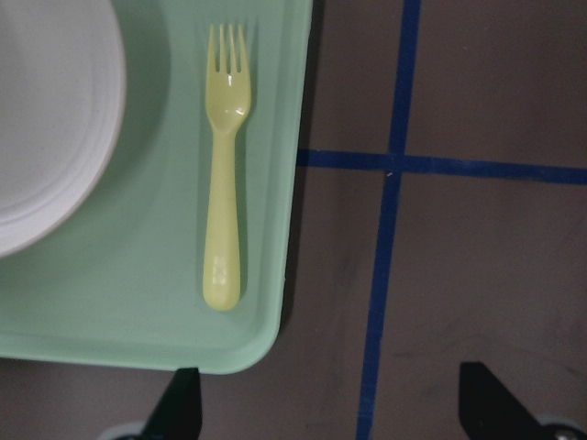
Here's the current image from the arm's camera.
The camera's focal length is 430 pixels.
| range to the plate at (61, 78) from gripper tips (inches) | 8.3 |
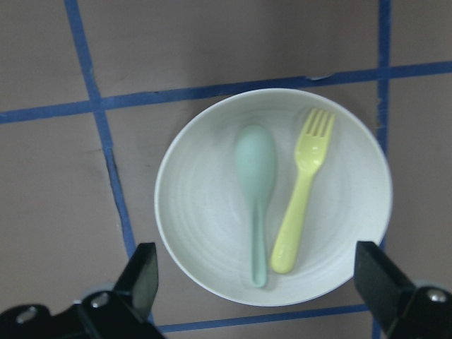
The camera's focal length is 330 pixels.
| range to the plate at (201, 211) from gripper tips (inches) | 6.0 |
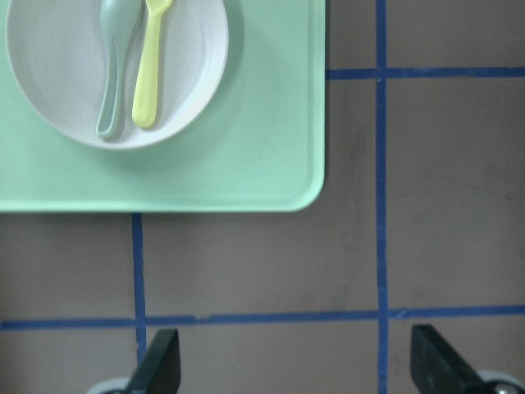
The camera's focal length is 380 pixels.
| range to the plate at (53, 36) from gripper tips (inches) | 14.1 |
